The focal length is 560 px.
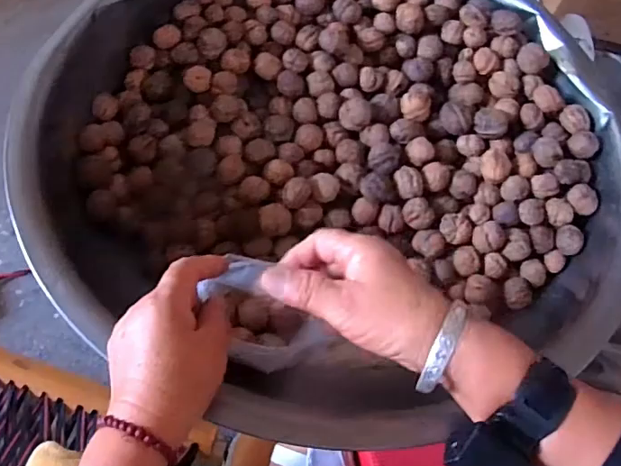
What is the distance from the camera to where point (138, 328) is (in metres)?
0.336

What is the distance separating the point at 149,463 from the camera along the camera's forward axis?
0.964 feet

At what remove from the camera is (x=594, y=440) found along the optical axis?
0.302 metres

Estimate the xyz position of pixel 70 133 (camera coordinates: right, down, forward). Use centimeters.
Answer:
(-26.3, -11.6, 56.8)

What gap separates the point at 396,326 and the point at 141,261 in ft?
1.035

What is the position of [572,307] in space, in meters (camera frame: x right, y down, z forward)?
(0.270, 0.070, 0.525)

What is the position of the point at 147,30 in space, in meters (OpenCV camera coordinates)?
(-0.204, -0.262, 0.652)

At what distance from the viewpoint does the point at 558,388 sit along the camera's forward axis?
31.2 cm

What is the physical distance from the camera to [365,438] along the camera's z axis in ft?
1.257

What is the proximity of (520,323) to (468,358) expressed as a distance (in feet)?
0.912

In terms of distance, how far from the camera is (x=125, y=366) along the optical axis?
33.3 cm

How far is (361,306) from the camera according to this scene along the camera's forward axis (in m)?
0.337

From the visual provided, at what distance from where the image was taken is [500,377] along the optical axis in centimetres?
31.5

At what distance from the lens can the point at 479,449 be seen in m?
0.306
